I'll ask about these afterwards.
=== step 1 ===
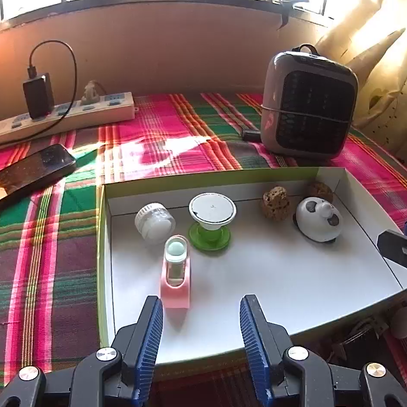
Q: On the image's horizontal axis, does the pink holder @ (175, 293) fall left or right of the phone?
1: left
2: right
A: 2
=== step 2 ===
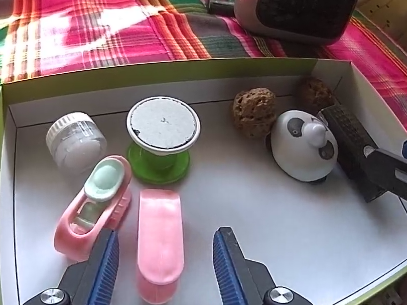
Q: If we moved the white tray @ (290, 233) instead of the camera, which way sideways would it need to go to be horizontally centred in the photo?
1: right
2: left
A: 2
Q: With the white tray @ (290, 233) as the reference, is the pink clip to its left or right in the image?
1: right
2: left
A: 2
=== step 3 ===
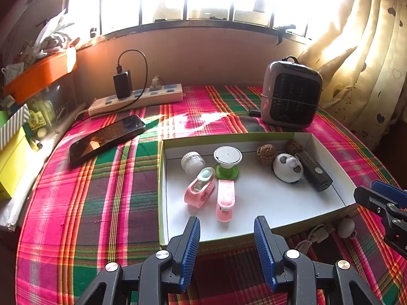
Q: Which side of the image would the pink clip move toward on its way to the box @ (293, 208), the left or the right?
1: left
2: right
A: 2
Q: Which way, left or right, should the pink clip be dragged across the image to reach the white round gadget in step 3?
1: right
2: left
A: 1
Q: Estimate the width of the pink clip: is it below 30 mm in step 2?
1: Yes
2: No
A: 1
